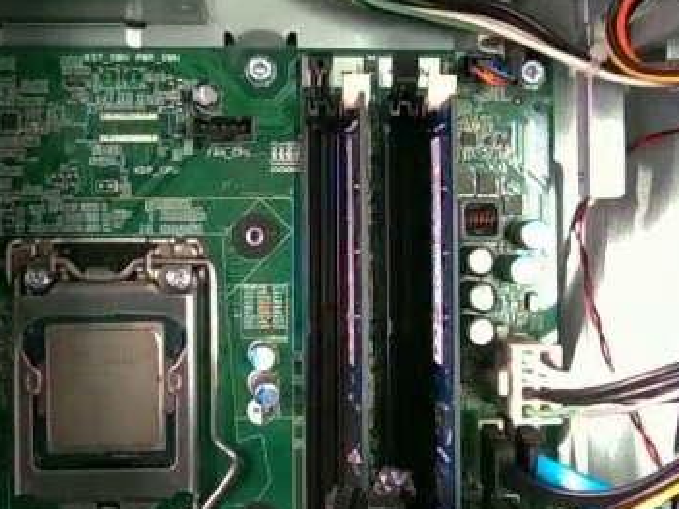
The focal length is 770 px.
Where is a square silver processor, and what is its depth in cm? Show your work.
Location: (103, 364)
Edge pixels: (105, 324), (105, 451)
Size in pixels = 451 - 324 = 127 px
Physical size ~ 3.2 cm
Distance from the camera = focal length * physical size / size in pixels = 770 * 3.2 / 127 = 19.4 cm
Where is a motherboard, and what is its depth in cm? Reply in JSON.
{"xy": [64, 320], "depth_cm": 19.4}
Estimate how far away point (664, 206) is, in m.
0.224
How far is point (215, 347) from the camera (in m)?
0.196
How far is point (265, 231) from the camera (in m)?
0.202
